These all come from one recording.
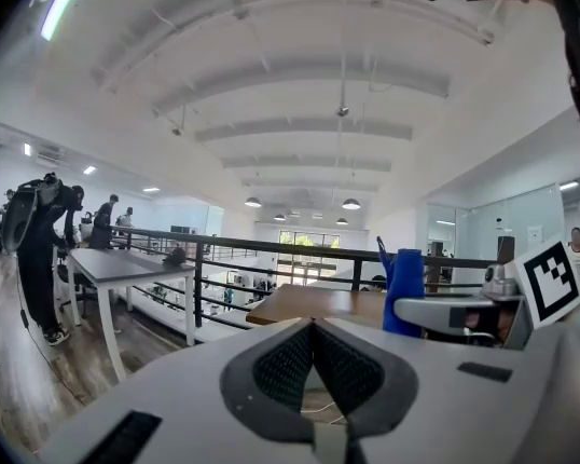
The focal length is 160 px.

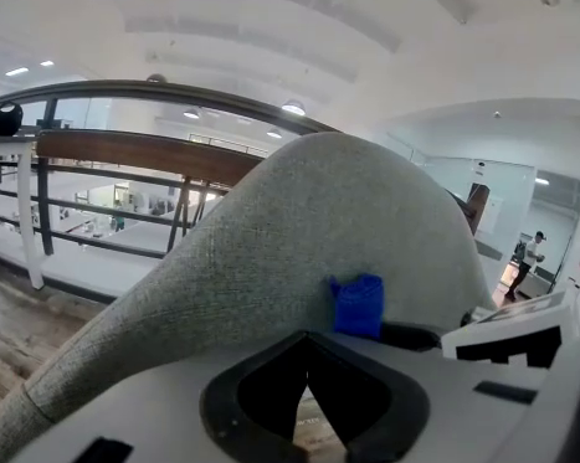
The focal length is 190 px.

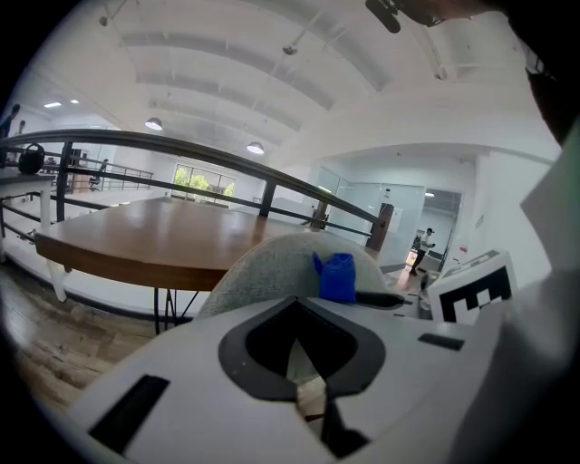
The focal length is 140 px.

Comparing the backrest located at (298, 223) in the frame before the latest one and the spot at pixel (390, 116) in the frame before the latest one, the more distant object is the spot at pixel (390, 116) in the frame before the latest one.
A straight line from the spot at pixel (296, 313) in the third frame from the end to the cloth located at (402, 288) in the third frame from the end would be 0.58 metres long.
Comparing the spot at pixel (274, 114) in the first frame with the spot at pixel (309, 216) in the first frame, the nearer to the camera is the spot at pixel (274, 114) in the first frame.
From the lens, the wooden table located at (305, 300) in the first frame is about 0.82 metres away.
